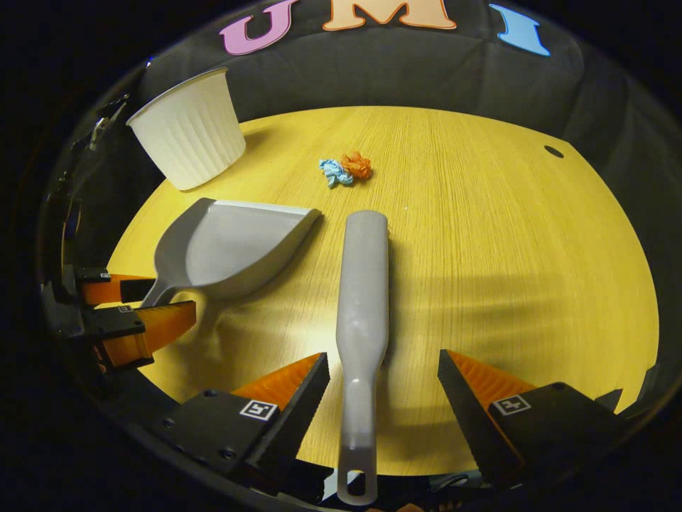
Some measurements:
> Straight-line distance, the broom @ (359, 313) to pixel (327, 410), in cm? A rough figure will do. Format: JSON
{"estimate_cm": 11}
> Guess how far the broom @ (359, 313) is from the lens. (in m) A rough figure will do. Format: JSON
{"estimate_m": 0.14}
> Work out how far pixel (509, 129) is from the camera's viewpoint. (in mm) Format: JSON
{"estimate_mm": 367}
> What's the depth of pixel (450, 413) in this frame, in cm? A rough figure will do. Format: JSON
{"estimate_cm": 13}
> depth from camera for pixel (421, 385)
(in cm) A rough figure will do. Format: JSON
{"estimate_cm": 15}
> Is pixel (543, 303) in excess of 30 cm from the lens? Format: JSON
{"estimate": false}
